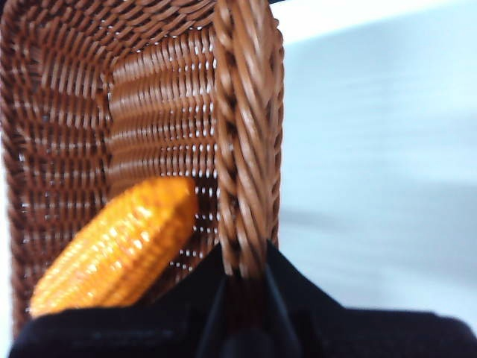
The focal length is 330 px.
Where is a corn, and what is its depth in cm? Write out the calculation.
Pixel: (115, 250)
Edges: (87, 224), (151, 285)
Apparent span = √((151 − 87)² + (285 − 224)²) = 88 px
Actual span ≈ 4.8 cm
Distance = focal length × actual span / apparent span = 330 × 4.8 / 88 = 18.0 cm
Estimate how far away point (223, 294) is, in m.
0.09
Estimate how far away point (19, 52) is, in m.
0.22
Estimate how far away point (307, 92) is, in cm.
33.4
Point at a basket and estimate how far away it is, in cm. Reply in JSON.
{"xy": [150, 112], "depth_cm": 22.4}
